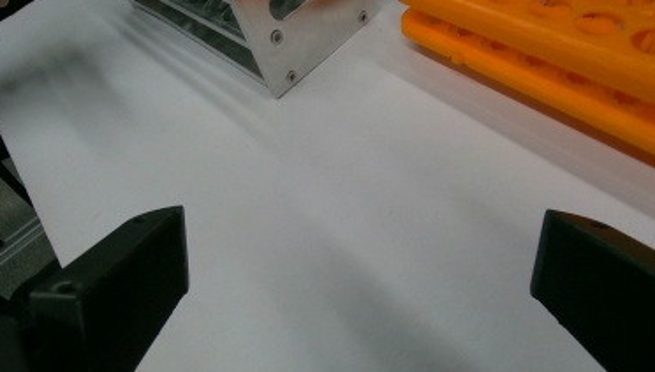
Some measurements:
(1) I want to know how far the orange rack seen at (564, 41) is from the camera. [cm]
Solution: ~16.4 centimetres
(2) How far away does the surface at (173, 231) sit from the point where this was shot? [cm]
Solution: ~8.5 centimetres
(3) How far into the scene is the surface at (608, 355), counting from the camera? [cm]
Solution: ~7.4 centimetres
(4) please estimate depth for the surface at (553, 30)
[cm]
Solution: ~16.7 centimetres
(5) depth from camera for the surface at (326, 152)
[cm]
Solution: ~22.4 centimetres
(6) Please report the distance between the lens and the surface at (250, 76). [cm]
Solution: ~27.7 centimetres
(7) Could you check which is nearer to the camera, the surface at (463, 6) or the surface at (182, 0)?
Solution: the surface at (463, 6)
